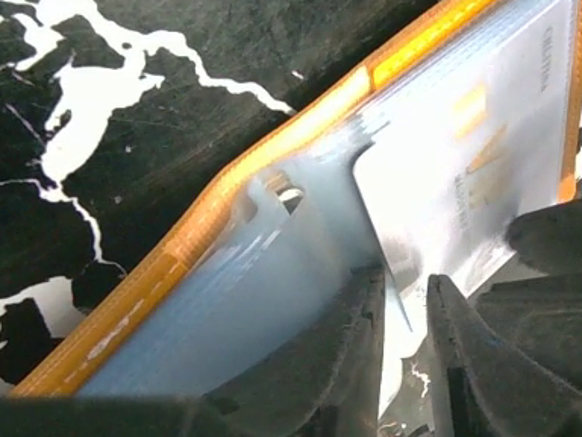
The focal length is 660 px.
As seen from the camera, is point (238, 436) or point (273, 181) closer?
point (238, 436)

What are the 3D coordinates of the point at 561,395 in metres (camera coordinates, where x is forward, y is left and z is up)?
(0.074, -0.032, -0.021)

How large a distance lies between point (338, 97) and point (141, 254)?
0.131 ft

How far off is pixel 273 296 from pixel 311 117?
3.2cm

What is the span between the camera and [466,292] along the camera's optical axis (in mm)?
176

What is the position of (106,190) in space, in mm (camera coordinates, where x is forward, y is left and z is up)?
(97, 25, 4)

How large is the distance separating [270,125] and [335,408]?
0.052 meters

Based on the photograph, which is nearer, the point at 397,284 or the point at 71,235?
the point at 71,235

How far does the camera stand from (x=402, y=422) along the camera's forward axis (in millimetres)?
228

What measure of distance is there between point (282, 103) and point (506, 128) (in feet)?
0.180

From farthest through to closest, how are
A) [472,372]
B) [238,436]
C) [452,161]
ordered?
[452,161] > [472,372] > [238,436]

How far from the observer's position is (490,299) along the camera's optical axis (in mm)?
149

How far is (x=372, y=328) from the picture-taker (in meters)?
0.114

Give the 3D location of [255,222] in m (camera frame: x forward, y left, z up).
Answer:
(0.108, 0.005, -0.001)

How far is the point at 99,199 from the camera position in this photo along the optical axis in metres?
0.097

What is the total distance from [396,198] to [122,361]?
55 mm

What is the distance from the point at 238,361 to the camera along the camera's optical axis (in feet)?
0.391

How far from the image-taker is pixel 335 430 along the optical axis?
0.222ft

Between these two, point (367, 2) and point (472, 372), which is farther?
point (367, 2)

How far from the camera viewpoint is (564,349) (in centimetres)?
13.6

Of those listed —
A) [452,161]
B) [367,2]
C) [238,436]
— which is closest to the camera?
[238,436]

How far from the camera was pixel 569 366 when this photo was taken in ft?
0.448
